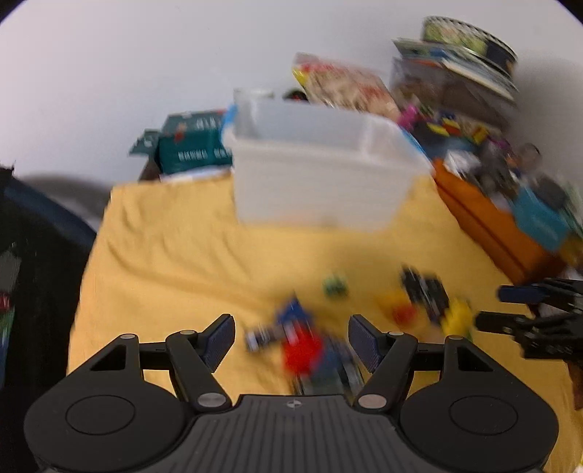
In this image, the depth of the spot at pixel (463, 280) is roughly 14.2 in.
From the viewpoint of this photo, the spot at pixel (372, 246) is 15.6 in away.
From where the picture was taken, the spot at pixel (296, 41) is about 21.1 in away.
The distance from the camera to the spot at pixel (238, 311) comes out to 11.1 in.
The z-distance from the camera to the spot at pixel (482, 218) is 17.0 in.
Measured point to point, the spot at pixel (463, 280) and the spot at pixel (372, 246) are 6.2 in apart.
The camera sees the spot at pixel (479, 105) at a depth of 19.4 in.
